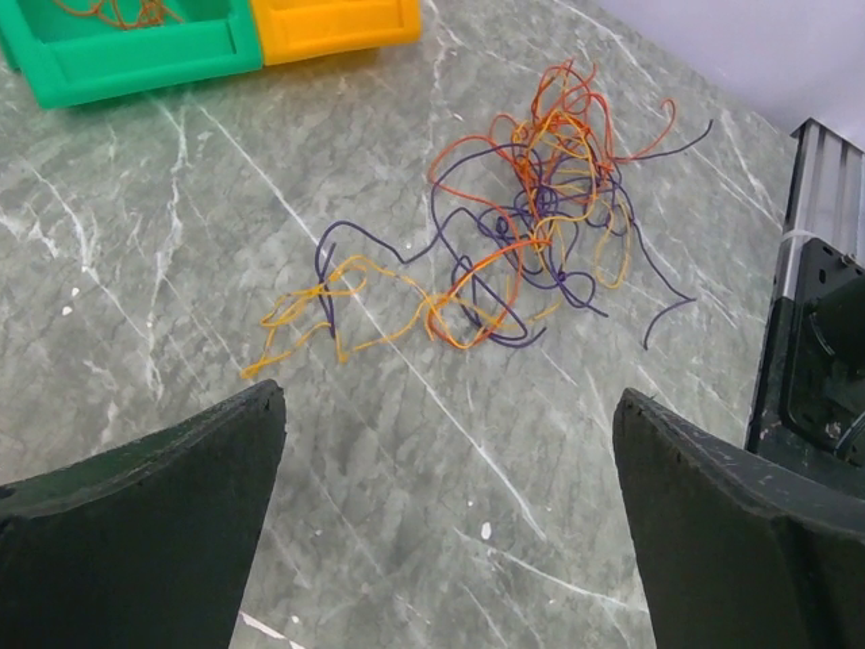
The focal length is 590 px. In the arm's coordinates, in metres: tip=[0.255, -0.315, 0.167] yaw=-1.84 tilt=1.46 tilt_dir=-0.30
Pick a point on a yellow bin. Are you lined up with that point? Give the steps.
Yellow bin: at (308, 27)
Spot straight below the gripper: (354, 532)
Offset right in the picture ≈ -0.073 m
Offset up in the picture ≈ 0.285 m
Picture right, in the arm's axes = (cos(yaw), sin(yaw)) = (cos(-1.84), sin(-1.84)) = (-0.266, -0.964)
Picture up, in the arm's axes = (-sin(yaw), cos(yaw)) = (0.964, -0.266)
Move = offset right × picture right + offset up × picture up = -0.073 × (-0.266, -0.964) + 0.285 × (0.964, -0.266) = (0.294, -0.005) m
New position = tip + move = (0.255, -0.315) + (0.294, -0.005) = (0.549, -0.320) m
Distance to move = √(0.294² + (-0.005)²) = 0.294 m
Lined up (within 0.02 m)? 0.294 ≥ 0.02, so no
